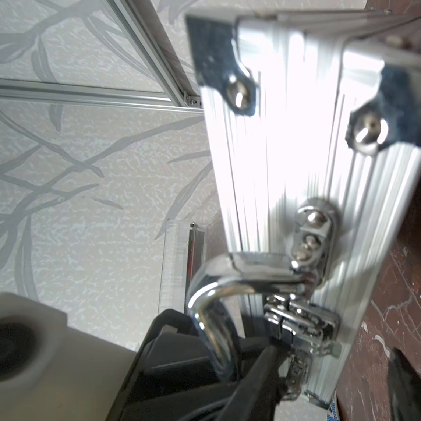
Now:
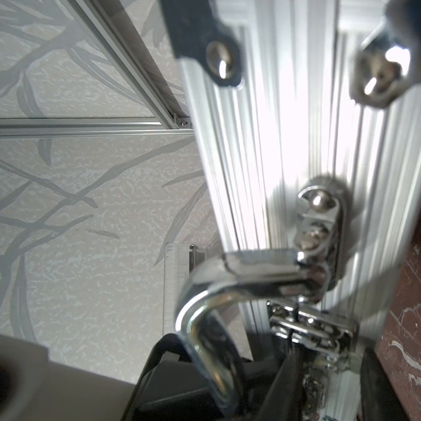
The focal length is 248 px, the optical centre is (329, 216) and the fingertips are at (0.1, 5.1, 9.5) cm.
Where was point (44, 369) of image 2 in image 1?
[64, 332]
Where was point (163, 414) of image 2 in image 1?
[164, 377]
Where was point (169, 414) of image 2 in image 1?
[169, 377]
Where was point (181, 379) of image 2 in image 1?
[181, 349]
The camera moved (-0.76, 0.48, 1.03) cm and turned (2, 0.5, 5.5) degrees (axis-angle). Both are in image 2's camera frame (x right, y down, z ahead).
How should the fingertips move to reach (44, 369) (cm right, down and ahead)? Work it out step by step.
In image 1: (64, 332)
Lens distortion: small, but non-square pixels can throw off triangulation
Depth ~ 10.1 cm
Right of the camera ~ -11.6 cm
Down from the camera ~ 5.8 cm
Offset = (right, down, depth) - fingertips = (-11.6, 5.8, 10.1) - (0.1, 5.1, 9.5) = (-11.7, 0.7, 0.6) cm
Between the fingers? no
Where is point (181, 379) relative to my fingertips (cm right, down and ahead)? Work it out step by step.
In image 1: (181, 349)
Lens distortion: small
With the camera's turn undone = (181, 349) rotated by (-2, -0.5, -5.5) degrees = (189, 375)
Shift in x = 189 - 181 = 8 px, too small to triangulate
Depth ~ 12.1 cm
Right of the camera ~ -7.2 cm
Down from the camera ~ 7.4 cm
Offset = (right, down, depth) - fingertips = (-7.2, 7.4, 12.1) - (0.1, 5.1, 9.5) = (-7.3, 2.3, 2.6) cm
Between the fingers? no
